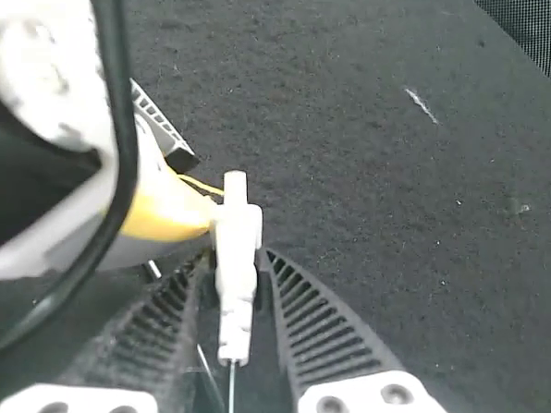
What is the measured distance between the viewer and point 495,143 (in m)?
0.315

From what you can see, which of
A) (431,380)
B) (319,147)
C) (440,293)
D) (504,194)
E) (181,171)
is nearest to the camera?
(181,171)

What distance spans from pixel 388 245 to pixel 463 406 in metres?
0.084

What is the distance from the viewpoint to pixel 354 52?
0.312 metres

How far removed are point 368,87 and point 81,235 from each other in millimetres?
252

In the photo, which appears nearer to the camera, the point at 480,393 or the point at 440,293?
the point at 480,393

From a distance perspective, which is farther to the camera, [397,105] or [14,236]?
[397,105]

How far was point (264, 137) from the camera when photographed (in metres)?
0.243

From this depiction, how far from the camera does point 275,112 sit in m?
0.255

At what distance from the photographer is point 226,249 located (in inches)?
4.28

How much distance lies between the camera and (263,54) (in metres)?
0.277

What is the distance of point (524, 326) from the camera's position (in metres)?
0.239

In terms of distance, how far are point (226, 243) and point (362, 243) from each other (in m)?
0.135

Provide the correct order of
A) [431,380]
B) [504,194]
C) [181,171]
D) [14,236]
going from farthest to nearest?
[504,194] → [431,380] → [181,171] → [14,236]

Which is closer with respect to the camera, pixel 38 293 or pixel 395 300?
pixel 38 293

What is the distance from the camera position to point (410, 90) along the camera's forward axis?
0.312 metres

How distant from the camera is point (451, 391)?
204 mm

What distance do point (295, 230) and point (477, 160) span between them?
15.9 cm

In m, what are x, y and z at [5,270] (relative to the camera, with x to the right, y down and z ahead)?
(-0.056, 0.013, 0.086)

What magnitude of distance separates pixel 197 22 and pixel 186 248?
158mm

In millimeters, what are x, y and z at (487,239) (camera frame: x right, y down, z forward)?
(131, 20, 263)

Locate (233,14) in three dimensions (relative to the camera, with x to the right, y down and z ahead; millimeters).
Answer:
(-29, -131, 285)

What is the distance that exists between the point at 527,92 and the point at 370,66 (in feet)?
0.519
